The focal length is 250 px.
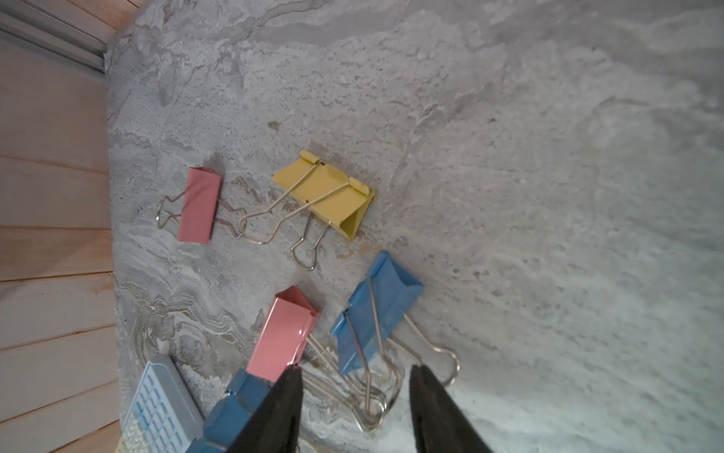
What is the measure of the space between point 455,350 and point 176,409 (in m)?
0.213

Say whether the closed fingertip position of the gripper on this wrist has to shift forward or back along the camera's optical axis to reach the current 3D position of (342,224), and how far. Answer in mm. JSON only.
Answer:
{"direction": "forward", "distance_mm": 24}

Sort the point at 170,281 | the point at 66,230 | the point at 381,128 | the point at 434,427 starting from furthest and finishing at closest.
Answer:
the point at 66,230 > the point at 170,281 > the point at 381,128 > the point at 434,427

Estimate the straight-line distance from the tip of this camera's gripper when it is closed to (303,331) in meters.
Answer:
0.051

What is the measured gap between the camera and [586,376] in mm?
90

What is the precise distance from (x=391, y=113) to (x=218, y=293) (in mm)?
166

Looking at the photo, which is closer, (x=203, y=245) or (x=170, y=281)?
(x=203, y=245)

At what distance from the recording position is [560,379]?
94 mm

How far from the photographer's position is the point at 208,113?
0.194 meters

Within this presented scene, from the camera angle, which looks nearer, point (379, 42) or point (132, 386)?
point (379, 42)

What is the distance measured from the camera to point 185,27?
20.8 centimetres

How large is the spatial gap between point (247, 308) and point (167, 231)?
0.114m

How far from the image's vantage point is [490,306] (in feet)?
0.342

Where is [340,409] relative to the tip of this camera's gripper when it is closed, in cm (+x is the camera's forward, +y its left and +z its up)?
(4.3, 0.8, -4.1)

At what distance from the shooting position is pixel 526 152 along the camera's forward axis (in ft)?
0.323

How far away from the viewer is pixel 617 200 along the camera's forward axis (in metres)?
0.086

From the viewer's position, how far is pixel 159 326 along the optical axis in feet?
0.751

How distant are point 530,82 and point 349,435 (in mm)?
175

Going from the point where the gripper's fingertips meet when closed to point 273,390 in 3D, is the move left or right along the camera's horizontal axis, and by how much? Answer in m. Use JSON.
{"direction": "left", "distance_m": 0.026}

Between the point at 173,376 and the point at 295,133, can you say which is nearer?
the point at 295,133

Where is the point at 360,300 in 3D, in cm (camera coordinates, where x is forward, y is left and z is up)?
(12.4, -0.2, -3.2)

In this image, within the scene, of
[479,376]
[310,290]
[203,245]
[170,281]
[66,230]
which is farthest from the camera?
[66,230]

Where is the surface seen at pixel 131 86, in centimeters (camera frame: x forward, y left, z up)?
(25.4, 22.5, 13.7)

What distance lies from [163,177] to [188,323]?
0.121 metres

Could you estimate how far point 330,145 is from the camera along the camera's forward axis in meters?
0.141

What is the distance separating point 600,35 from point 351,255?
0.125 m

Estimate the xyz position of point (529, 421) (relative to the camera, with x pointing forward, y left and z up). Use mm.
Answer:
(98, -68, -69)
